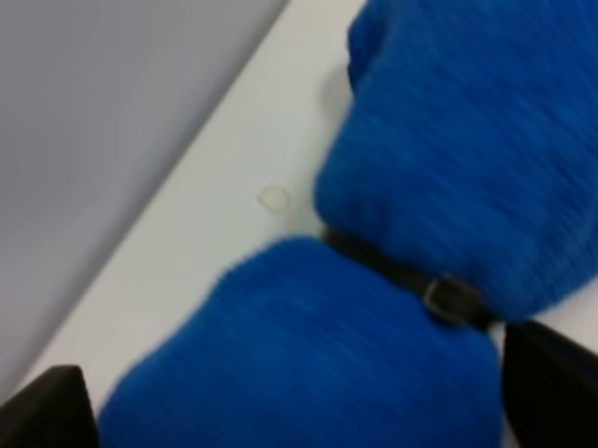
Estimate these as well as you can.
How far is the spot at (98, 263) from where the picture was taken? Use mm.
187 mm.
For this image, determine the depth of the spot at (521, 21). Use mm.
98 mm.
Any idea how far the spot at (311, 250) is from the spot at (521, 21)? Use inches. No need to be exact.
2 in.
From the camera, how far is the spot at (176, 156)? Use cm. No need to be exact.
19 cm.
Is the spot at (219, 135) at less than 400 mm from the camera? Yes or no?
Yes.
